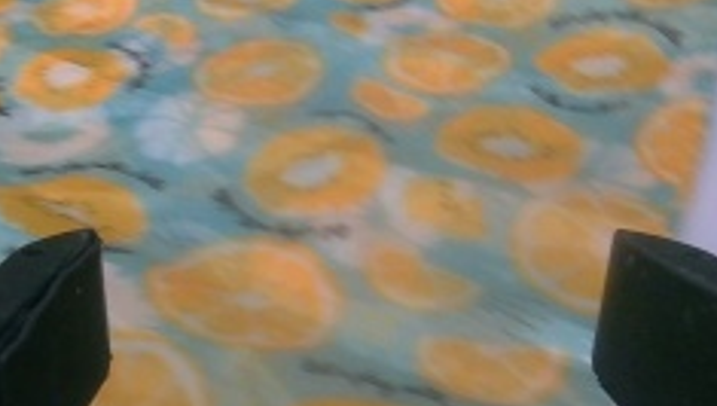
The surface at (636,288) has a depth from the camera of 9 centimetres.
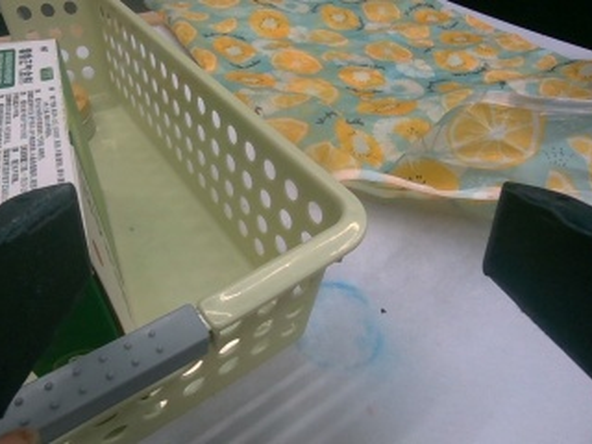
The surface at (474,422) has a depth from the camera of 18 centimetres.
